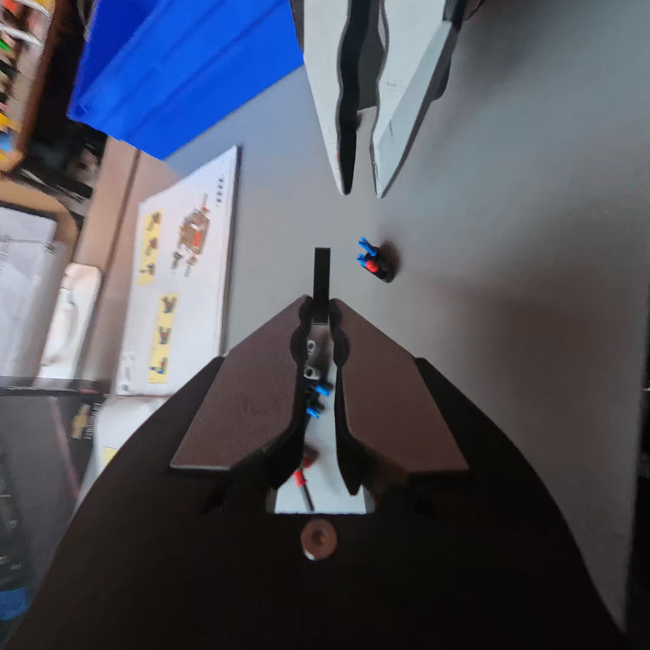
**What's the camera depth reading for point (281, 194) (centimeters)? Round it.**
27

**Checking: how far is point (623, 608) from my camera right now (centimeters)? Round it.**
11

**Report the depth value at the black beam at (321, 277). Measure in centimeters. Round it.**
15

**What depth does the camera see point (297, 115) at (centimeters)? Round it.**
28

